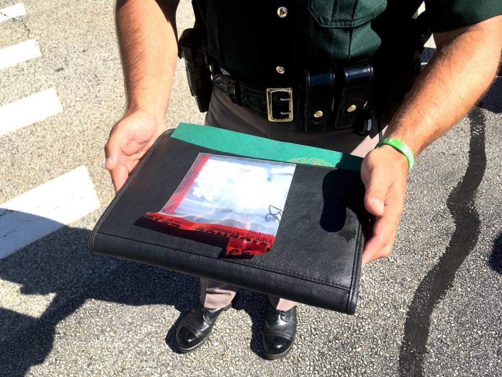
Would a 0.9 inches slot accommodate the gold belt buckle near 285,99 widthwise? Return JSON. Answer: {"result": false}
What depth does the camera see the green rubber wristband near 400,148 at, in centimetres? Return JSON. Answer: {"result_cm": 84.0}
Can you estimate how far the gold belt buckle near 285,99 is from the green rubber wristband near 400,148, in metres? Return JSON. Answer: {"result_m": 0.236}
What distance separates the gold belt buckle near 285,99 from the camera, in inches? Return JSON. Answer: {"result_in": 37.6}
